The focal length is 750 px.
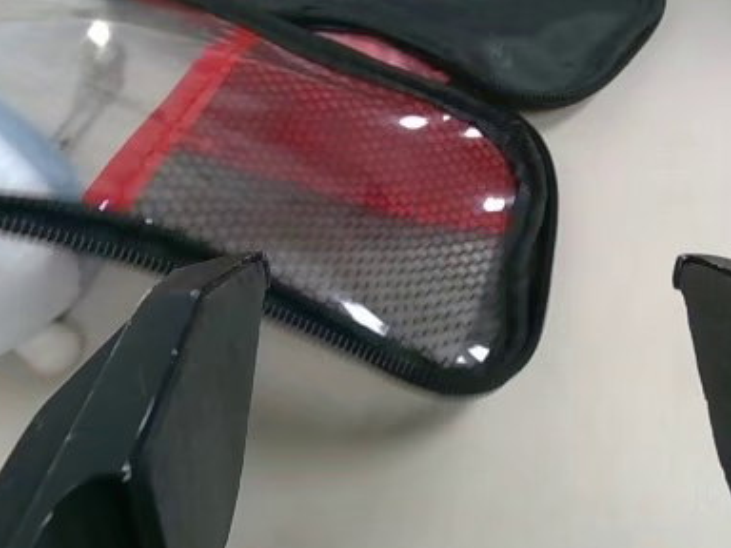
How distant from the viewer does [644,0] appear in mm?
267

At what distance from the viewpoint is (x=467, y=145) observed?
231mm

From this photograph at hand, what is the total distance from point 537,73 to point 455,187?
0.061 metres

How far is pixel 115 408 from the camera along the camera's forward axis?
6.6cm

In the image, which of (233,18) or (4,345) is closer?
(4,345)

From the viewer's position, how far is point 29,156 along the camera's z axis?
0.497 feet

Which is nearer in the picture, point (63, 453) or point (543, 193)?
point (63, 453)

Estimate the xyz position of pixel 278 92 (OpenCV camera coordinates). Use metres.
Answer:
(-0.026, -0.055, 0.225)

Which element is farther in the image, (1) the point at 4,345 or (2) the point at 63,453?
(1) the point at 4,345

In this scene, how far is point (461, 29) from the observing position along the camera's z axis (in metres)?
0.264

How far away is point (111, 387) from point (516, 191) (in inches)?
6.86

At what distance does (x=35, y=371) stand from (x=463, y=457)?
11.2 centimetres

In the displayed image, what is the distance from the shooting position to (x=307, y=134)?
0.220 meters

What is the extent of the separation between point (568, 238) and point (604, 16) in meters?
0.096

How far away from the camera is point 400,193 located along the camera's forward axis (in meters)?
0.219

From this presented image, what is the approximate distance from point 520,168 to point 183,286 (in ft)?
0.538

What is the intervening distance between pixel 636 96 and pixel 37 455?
0.240m

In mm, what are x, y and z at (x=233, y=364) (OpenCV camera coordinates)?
(-15, 10, 89)

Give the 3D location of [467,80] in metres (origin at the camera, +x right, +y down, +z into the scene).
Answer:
(0.035, -0.066, 0.252)

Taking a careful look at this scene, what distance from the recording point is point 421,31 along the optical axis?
0.864 ft

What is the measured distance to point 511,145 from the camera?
0.762ft

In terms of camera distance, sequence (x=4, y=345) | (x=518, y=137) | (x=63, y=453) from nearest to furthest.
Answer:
(x=63, y=453) → (x=4, y=345) → (x=518, y=137)

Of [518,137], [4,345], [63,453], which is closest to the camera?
[63,453]
